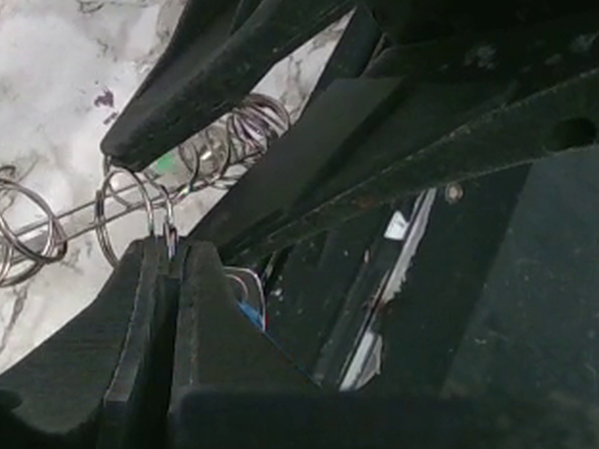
Looking at this photo, what's the depth of pixel x=346, y=171 in cm?
Answer:
around 15.7 cm
Estimate the distance between the camera and pixel x=488, y=363. (Unit: cm)
Answer:
around 46.6 cm
I'd like the distance from the camera to pixel x=471, y=263. (Unit: cm)
Answer:
around 45.9 cm
